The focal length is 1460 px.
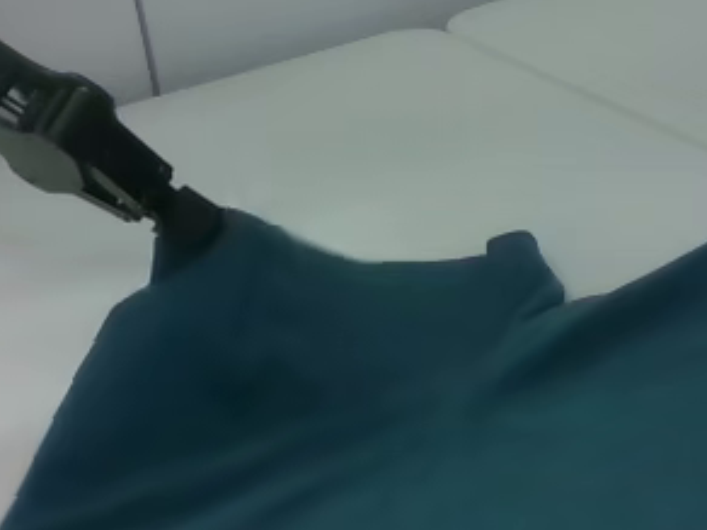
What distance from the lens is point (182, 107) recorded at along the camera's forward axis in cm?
83.3

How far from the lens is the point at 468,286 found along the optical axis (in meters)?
0.584

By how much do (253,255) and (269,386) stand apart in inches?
1.87

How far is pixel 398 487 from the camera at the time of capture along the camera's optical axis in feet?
1.575

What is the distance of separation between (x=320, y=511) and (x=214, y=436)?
0.060m

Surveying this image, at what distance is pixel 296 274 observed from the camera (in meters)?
0.540

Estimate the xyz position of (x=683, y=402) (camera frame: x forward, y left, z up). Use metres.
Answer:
(0.501, -0.112, -0.047)

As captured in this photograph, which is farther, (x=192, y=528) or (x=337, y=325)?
(x=337, y=325)

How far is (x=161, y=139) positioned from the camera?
79.0 cm

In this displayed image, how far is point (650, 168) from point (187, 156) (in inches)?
9.50

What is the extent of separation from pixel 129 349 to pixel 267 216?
190 millimetres

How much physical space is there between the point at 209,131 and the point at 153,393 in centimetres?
30.9

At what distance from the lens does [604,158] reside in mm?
694

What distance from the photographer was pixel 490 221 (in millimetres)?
650

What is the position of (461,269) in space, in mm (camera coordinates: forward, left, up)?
(599, -44, -2)

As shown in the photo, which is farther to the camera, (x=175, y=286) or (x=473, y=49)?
(x=473, y=49)

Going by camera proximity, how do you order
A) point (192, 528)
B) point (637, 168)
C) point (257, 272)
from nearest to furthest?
point (192, 528) < point (257, 272) < point (637, 168)

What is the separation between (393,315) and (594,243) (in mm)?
110

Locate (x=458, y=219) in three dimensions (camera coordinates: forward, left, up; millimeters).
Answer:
(657, -47, 21)

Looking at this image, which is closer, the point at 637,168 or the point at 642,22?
the point at 637,168

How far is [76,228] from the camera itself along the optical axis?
0.703 m

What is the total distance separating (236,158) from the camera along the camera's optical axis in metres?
0.757

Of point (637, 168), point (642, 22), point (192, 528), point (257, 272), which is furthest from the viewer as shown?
point (642, 22)
